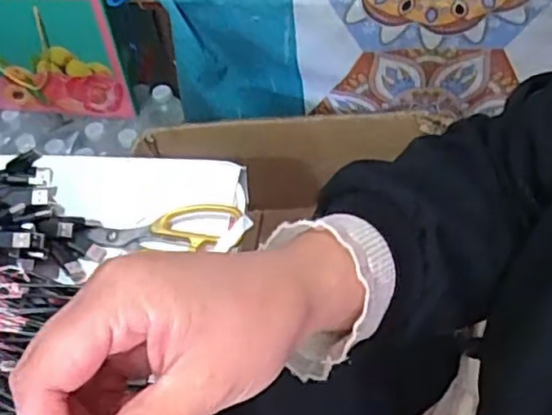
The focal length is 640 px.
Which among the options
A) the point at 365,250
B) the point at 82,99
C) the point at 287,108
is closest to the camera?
the point at 365,250

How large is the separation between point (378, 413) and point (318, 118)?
1.434 feet

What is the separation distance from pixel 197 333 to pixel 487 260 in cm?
17.2

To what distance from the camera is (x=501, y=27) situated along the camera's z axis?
0.721 metres

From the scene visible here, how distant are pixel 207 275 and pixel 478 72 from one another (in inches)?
24.59

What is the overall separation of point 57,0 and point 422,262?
738 millimetres

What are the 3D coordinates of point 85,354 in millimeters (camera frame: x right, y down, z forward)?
(-65, 50, 218)

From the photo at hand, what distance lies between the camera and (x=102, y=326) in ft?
0.720

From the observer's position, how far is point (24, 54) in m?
0.964

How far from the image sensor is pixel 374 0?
0.710 m

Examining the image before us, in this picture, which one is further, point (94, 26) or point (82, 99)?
point (82, 99)

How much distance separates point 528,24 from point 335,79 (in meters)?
0.229

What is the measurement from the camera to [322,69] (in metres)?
0.793

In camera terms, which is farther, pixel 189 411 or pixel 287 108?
pixel 287 108

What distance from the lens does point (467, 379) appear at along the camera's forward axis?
0.375m

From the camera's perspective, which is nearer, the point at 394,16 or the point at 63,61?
the point at 394,16

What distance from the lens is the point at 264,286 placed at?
9.96 inches

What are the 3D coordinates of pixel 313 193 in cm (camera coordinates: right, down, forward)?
(5.6, -2.1, 95.7)

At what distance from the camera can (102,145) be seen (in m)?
1.012

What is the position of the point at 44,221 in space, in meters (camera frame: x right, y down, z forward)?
(-0.190, 0.011, 0.522)

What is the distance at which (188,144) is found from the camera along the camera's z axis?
90.5 centimetres

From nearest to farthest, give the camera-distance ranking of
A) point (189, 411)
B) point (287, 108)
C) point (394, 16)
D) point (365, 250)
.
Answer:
point (189, 411)
point (365, 250)
point (394, 16)
point (287, 108)

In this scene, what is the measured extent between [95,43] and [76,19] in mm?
47
